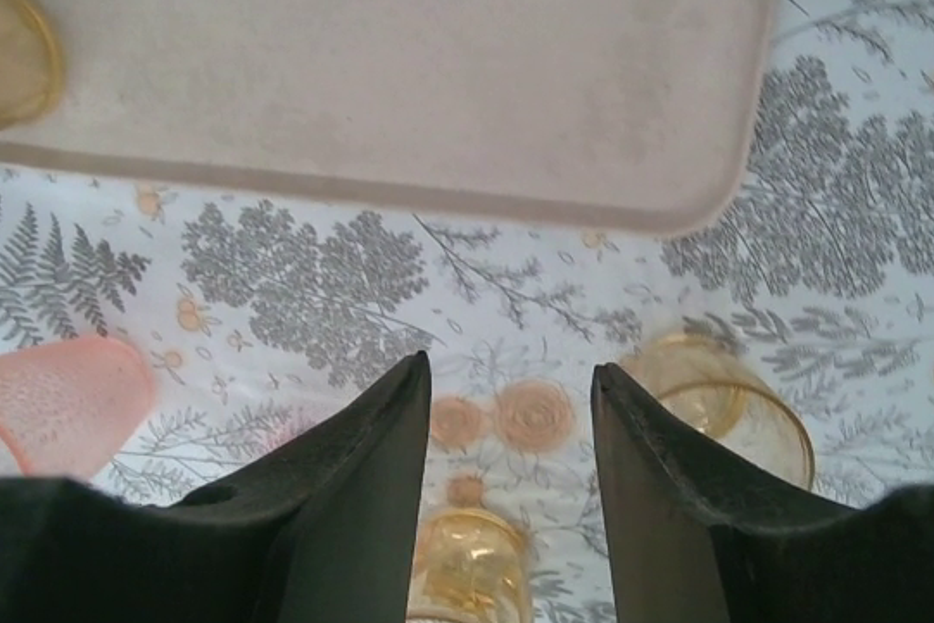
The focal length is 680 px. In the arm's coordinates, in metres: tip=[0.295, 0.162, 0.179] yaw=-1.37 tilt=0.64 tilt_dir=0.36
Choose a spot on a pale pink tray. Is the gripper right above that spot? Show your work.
Pale pink tray: pixel (539, 47)
Spot straight below the gripper: (557, 243)
Gap right in the image ≈ -0.009 m
Gap up in the image ≈ 0.085 m
Image right, in the arm's axes = (cos(yaw), sin(yaw)) = (cos(-1.37), sin(-1.37)) = (0.199, -0.980)
Image up, in the arm's axes = (-sin(yaw), cos(yaw)) = (0.980, 0.199)
Move = gap right × image right + gap up × image up = -0.009 × (0.199, -0.980) + 0.085 × (0.980, 0.199) = (0.082, 0.026) m
New position = tip + move = (0.295, 0.162) + (0.082, 0.026) = (0.377, 0.188) m
Distance to move = √(0.082² + 0.026²) = 0.086 m
Lined up (within 0.02 m)? 0.086 ≥ 0.02, so no
